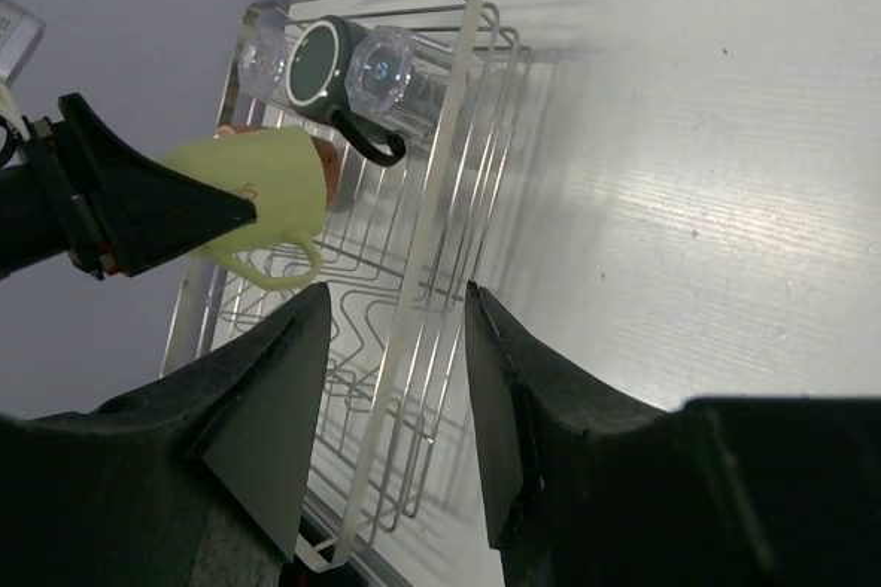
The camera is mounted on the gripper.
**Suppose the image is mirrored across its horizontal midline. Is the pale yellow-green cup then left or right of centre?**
Left.

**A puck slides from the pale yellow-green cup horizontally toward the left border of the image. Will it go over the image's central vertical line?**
No.

